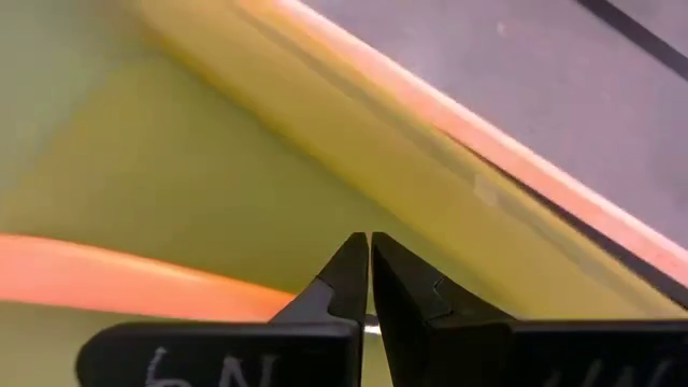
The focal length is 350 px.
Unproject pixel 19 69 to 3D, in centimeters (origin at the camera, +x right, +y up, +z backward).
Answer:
(-10.7, 4.0, -11.6)

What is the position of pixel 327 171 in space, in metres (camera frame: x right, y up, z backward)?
(-0.006, 0.007, -0.131)

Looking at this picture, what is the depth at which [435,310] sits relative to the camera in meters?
0.063

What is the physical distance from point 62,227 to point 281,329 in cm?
12.0

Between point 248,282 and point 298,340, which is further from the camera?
point 248,282

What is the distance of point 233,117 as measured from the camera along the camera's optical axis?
12.6cm

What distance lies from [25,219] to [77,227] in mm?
16

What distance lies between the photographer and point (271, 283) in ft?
0.411

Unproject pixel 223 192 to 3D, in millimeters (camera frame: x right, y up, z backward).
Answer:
(-42, -1, -125)

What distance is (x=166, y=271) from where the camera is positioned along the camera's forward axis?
11.8cm

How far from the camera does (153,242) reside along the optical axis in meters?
0.120

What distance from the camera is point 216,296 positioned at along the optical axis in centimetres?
12.0

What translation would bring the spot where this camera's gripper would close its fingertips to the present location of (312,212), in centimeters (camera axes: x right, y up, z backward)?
(-2.1, 1.1, -2.0)

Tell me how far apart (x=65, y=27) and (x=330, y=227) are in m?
0.114

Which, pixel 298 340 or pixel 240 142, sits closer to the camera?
pixel 298 340

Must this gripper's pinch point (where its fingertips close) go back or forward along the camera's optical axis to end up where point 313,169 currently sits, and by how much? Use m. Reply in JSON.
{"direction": "forward", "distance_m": 0.021}

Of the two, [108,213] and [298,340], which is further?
[108,213]

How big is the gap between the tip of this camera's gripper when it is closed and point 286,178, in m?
0.043

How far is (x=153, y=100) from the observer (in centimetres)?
12.3

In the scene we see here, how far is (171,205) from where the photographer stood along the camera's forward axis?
12.2 cm

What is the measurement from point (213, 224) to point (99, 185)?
0.040 meters

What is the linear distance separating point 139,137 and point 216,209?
36 millimetres

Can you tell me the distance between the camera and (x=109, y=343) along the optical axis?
0.033 metres

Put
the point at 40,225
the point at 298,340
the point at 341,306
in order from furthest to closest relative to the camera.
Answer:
the point at 40,225
the point at 341,306
the point at 298,340

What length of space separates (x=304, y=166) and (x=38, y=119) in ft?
0.297

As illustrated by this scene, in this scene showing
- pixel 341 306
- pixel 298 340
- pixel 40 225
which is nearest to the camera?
pixel 298 340

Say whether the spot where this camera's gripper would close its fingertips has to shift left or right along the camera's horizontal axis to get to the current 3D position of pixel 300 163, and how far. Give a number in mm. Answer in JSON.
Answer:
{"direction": "left", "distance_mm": 26}
